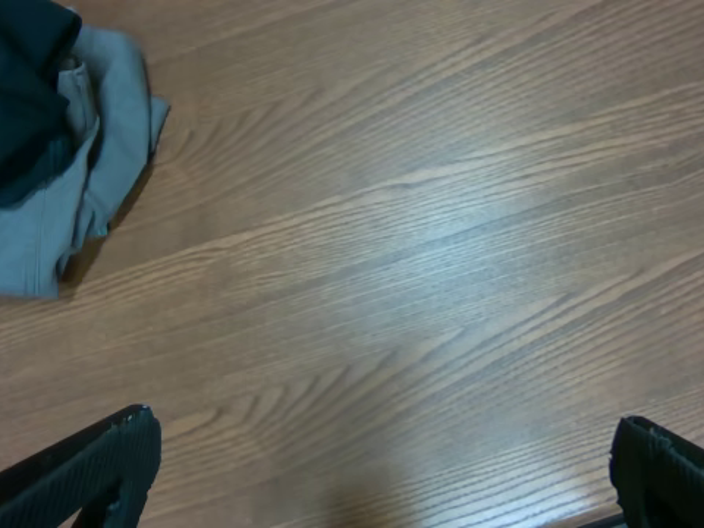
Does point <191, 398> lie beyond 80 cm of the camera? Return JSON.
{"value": false}
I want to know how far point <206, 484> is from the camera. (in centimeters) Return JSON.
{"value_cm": 46.8}
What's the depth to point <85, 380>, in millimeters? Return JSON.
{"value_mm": 495}
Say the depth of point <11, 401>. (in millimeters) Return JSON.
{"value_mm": 502}
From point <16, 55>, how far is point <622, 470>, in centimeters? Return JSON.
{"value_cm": 47.5}
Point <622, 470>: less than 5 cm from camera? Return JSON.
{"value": false}
